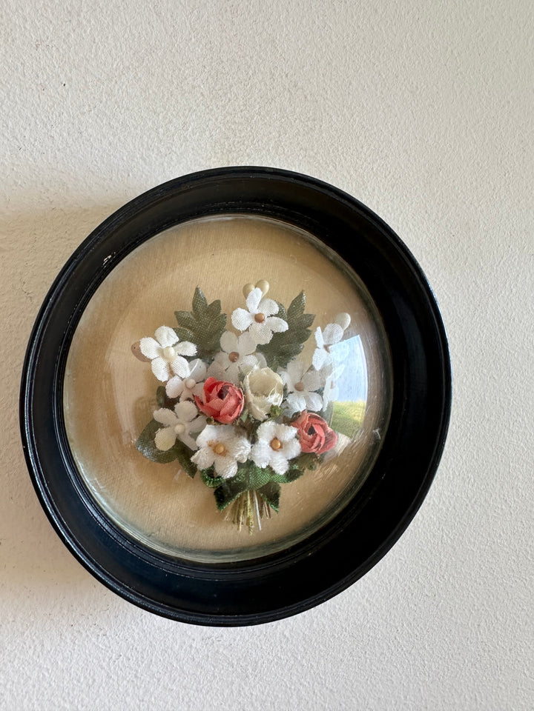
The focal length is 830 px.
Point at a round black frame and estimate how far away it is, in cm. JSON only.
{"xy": [387, 474], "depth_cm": 23.2}
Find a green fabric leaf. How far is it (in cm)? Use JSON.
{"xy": [289, 336], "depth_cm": 21.4}
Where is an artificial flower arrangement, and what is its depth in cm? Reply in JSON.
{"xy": [243, 398], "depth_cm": 20.5}
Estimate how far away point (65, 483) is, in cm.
20.9
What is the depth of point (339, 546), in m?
0.229
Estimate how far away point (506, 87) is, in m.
0.249
